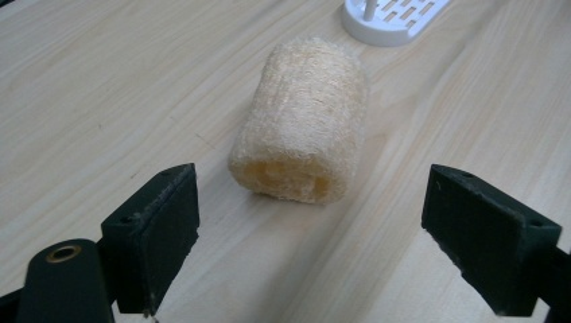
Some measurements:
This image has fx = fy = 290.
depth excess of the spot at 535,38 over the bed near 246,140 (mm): bed not visible
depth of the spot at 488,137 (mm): 189
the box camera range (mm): no box in view
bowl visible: no
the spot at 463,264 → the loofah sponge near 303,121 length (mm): 78
